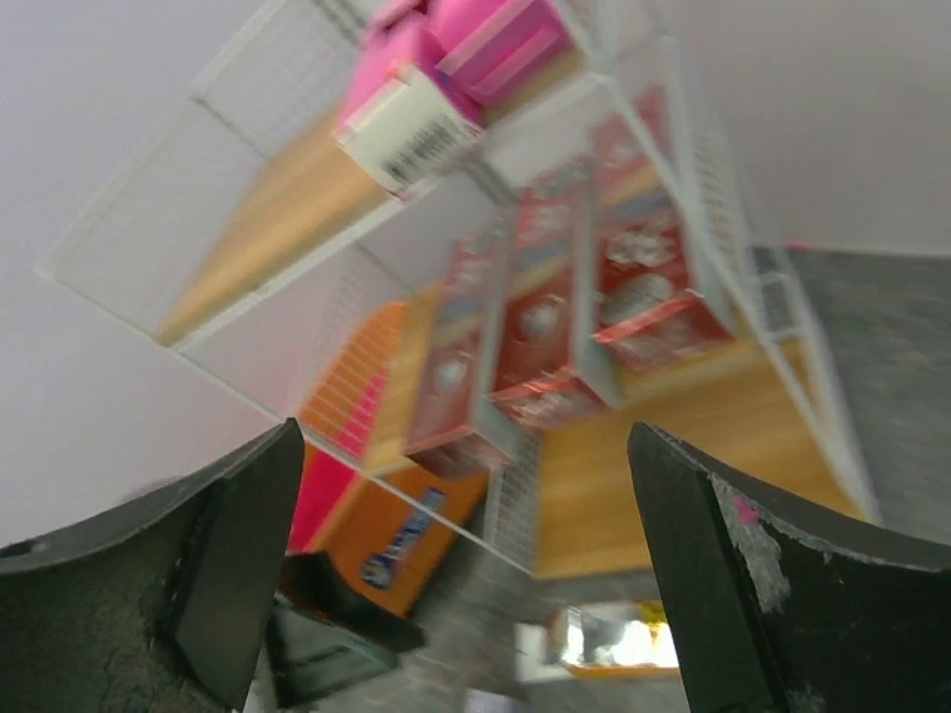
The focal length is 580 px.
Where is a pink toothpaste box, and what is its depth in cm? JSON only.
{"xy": [407, 119], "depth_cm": 18.5}
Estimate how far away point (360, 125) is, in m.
0.185
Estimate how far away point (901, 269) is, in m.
0.509
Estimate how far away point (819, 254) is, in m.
0.572
